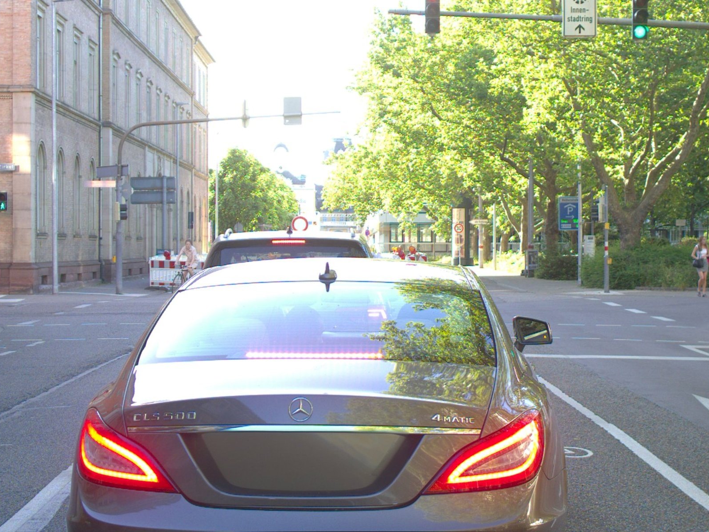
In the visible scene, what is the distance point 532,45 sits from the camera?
4971cm

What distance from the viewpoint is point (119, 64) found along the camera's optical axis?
56.7m

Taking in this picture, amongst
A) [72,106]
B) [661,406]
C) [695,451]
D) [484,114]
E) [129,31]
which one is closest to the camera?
[695,451]

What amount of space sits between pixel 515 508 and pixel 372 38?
219 ft

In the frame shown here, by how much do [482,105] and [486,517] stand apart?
6201cm

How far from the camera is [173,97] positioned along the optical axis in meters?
72.5

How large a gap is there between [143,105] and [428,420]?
193 ft

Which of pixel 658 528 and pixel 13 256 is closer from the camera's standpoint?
pixel 658 528

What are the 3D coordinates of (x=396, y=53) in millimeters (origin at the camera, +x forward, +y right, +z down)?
(70192, 1962, -9763)

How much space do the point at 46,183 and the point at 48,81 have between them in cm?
301

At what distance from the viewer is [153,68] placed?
65277 millimetres

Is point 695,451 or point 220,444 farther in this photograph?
point 695,451

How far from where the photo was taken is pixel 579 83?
50.8 metres

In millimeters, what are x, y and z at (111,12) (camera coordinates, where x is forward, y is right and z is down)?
(55875, -8949, -9251)

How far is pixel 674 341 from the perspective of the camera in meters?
24.5

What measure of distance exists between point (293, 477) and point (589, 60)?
5164 cm

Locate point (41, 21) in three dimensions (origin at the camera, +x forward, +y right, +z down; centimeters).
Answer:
(4424, -912, -706)

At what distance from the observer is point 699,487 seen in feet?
31.7

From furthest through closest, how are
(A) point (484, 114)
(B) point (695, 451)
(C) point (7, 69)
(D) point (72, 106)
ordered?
1. (A) point (484, 114)
2. (D) point (72, 106)
3. (C) point (7, 69)
4. (B) point (695, 451)

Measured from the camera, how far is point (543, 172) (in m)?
79.6

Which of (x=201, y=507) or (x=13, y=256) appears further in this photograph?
(x=13, y=256)

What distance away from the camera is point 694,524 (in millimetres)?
8410

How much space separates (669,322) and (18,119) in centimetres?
2227
